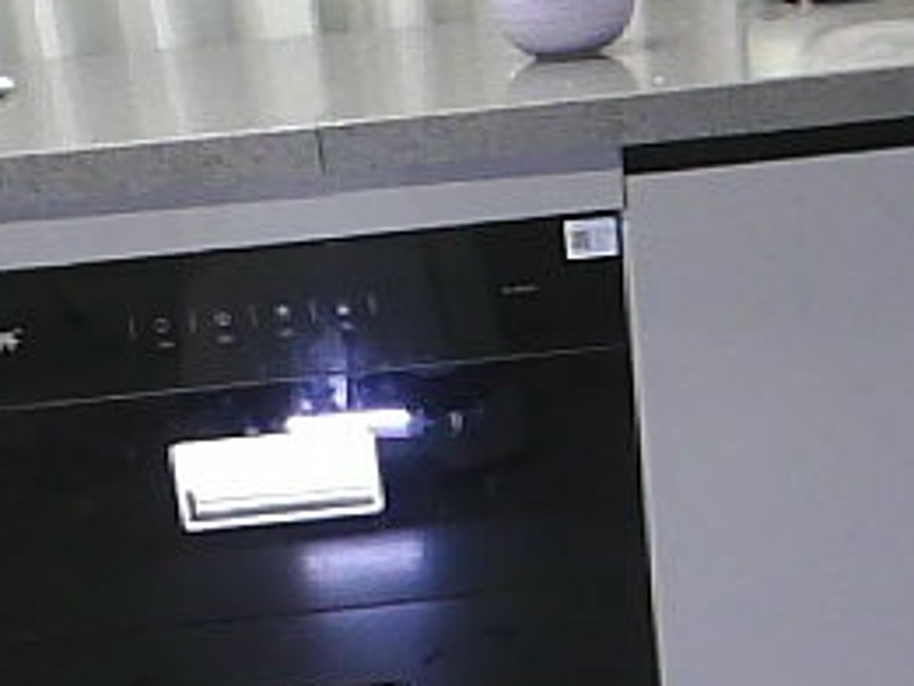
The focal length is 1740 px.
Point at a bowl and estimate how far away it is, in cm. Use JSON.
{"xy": [555, 19], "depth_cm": 147.9}
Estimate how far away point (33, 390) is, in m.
1.383
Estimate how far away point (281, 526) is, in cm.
143.5
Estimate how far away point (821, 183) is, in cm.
134.6
